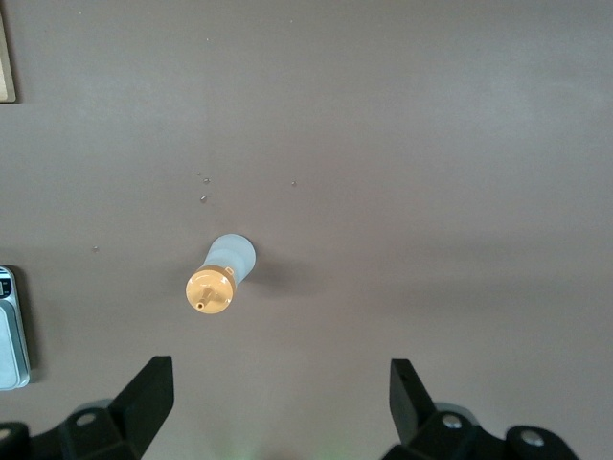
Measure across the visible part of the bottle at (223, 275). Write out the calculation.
True size ≈ 4.8 cm
Opposite edges: (204, 263), (238, 285)
Apparent size = √((238 − 204)² + (285 − 263)²) = 40 px
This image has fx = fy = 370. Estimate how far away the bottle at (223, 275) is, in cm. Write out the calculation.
Depth = focal length × true size / apparent size = 370 × 4.8 / 40 = 44.4 cm
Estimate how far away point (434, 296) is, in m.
0.591
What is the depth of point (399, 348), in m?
0.608
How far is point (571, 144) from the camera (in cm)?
54.5
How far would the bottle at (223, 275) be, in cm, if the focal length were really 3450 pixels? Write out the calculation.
Depth = focal length × true size / apparent size = 3450 × 4.8 / 40 = 414.0 cm
